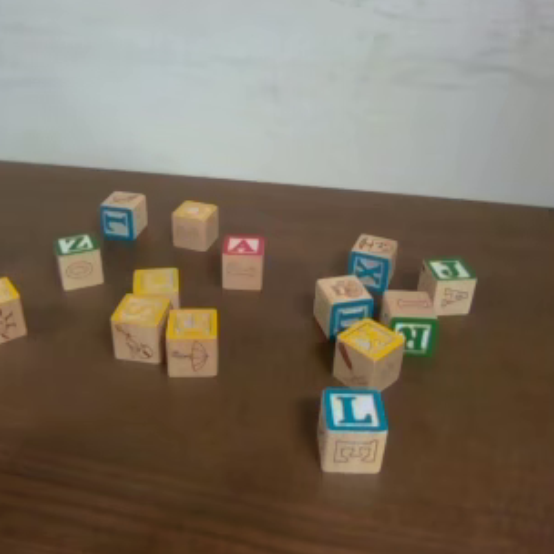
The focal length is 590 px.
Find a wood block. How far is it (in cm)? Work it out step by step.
Location: (194, 345)
Opposite edges: (192, 310), (192, 376)
Span in pixels = 376 - 310 = 66 px
True span: about 4.0 cm
Depth = focal length * true span / span in pixels = 590 * 4.0 / 66 = 35.8 cm
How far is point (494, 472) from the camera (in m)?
0.308
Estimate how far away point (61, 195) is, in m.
0.597
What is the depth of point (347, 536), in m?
0.273
